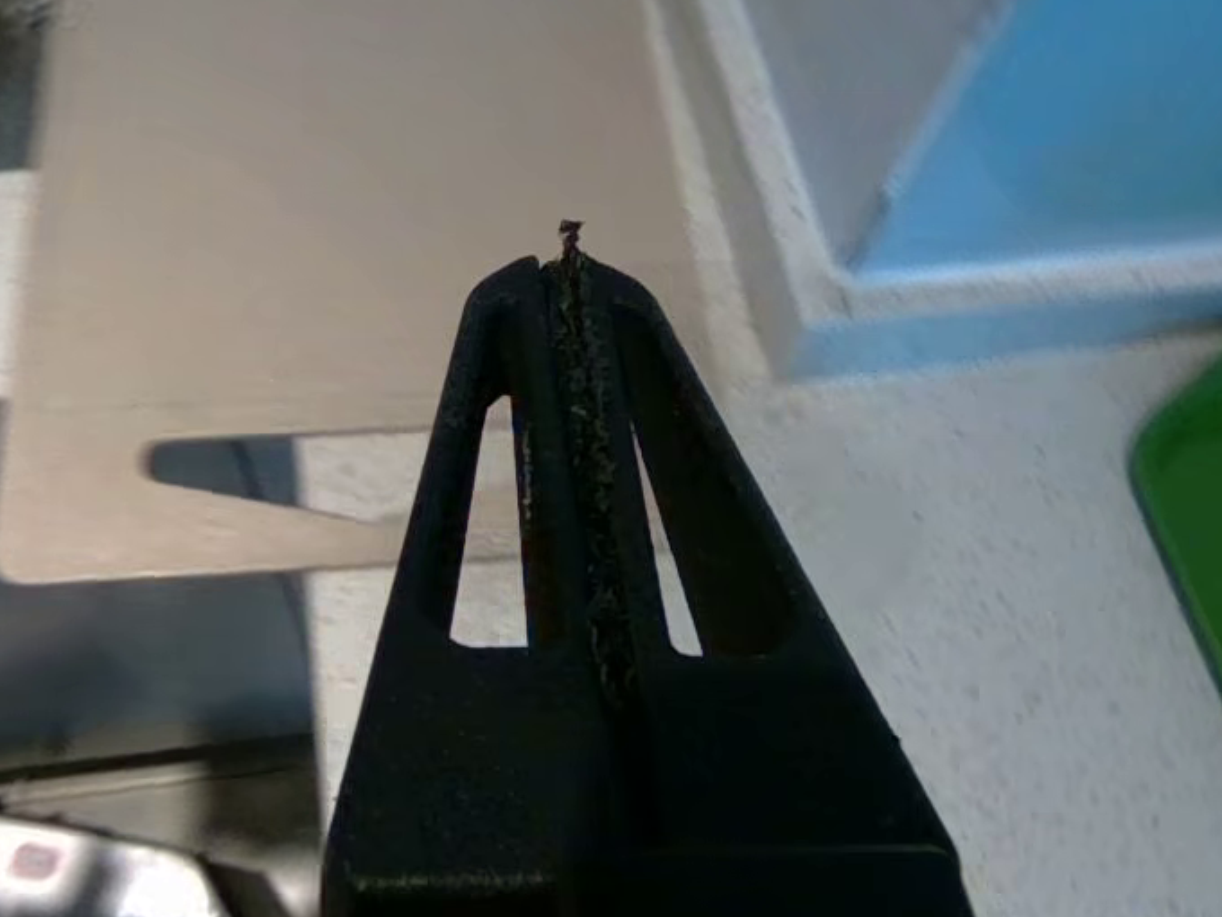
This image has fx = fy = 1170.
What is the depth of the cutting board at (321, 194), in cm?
43.9
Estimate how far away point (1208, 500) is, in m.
0.389
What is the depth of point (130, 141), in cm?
44.8
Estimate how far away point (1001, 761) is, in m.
0.345
